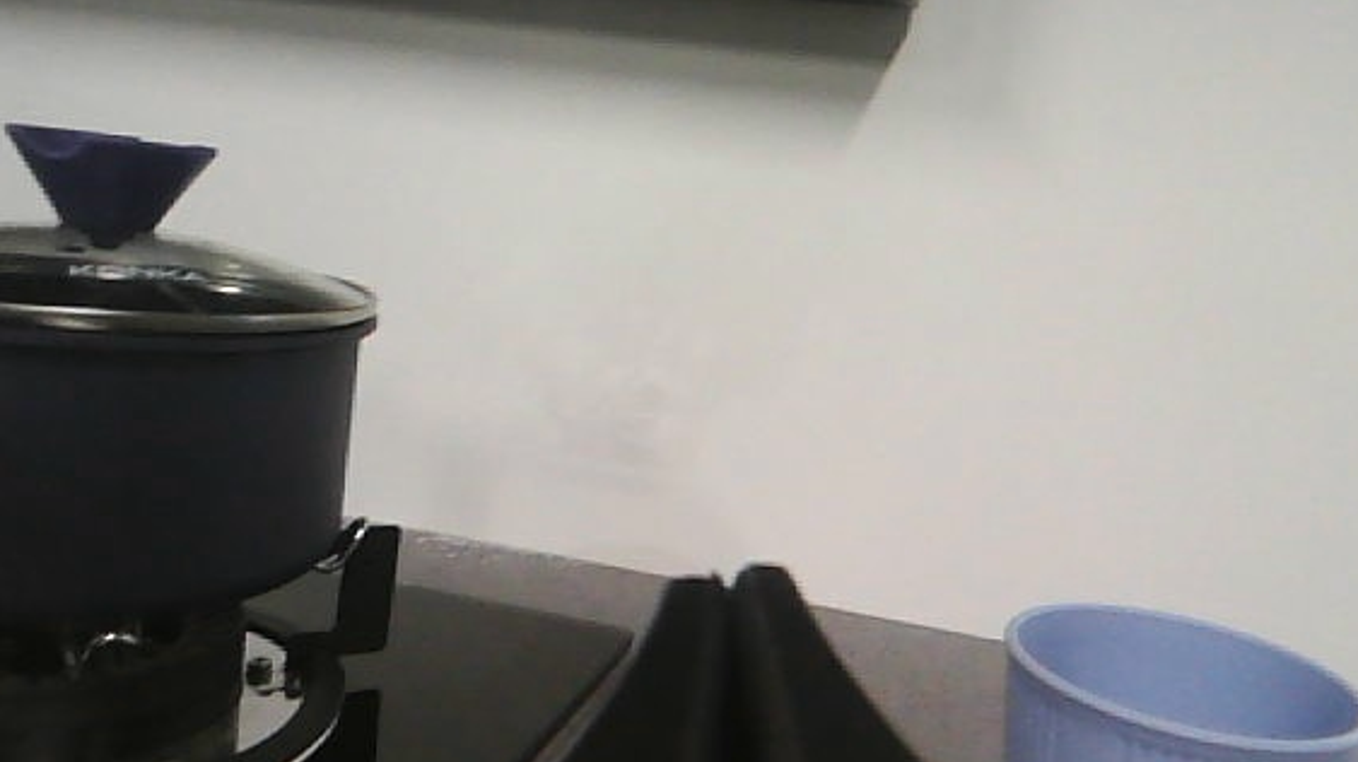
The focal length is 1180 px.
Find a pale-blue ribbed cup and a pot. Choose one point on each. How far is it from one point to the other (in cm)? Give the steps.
Pale-blue ribbed cup: at (1183, 758), depth ≈ 24.4 cm
Pot: at (160, 384), depth ≈ 32.7 cm
Gap across the image ≈ 25.8 cm
Depth gap = 32.7 − 24.4 = 8.3 cm
Distance = √(gap across the image² + depth gap²) = √(25.8² + 8.3²) = 27.1 cm
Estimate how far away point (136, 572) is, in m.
0.330
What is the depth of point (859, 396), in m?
0.603
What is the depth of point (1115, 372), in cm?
58.1
